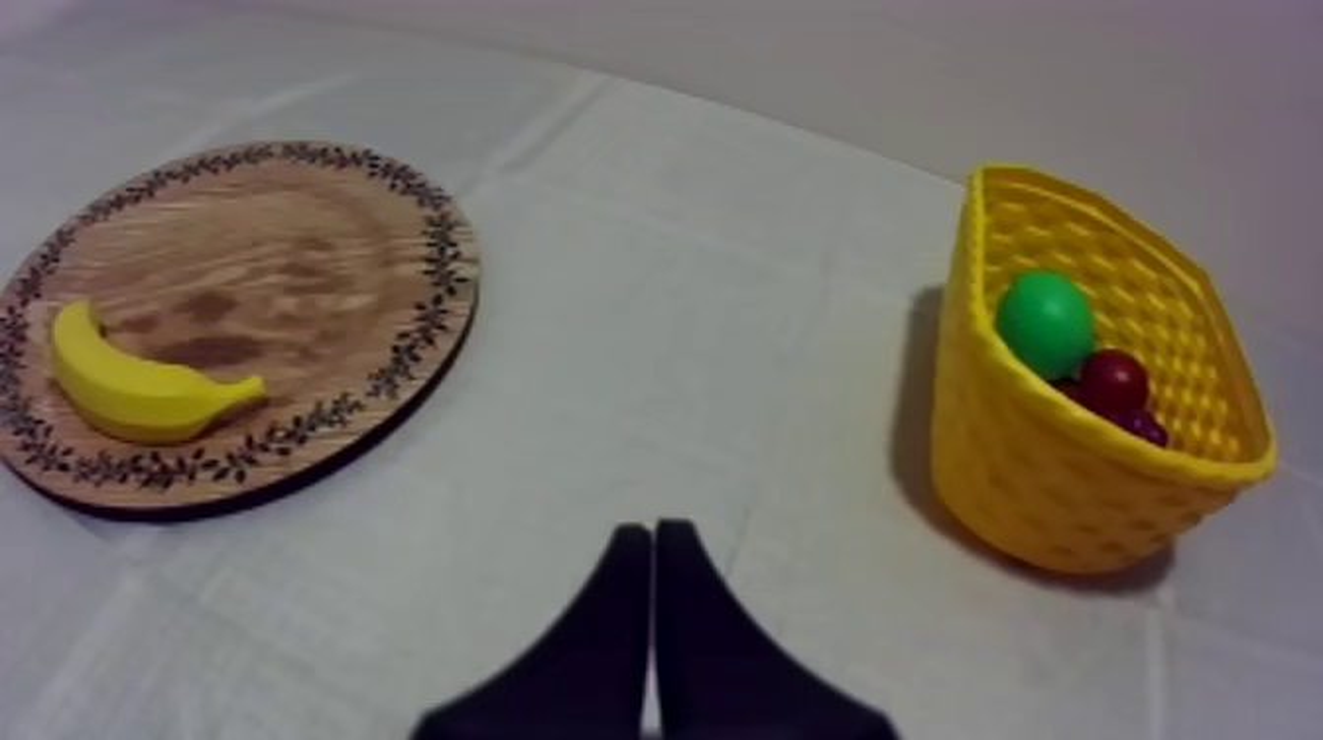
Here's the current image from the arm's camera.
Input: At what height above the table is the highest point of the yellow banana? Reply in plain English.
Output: It reaches 3.2 cm.
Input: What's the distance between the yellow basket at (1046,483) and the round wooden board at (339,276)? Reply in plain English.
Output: About 36.0 cm apart.
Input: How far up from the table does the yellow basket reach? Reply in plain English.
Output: It's 10.4 cm tall.
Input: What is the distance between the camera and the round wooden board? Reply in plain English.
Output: I'd estimate 38.2 cm.
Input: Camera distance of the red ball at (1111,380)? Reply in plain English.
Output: The red ball at (1111,380) sits about 37.6 cm away.
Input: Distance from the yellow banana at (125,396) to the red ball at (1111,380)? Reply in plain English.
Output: Looks like 48.7 cm.
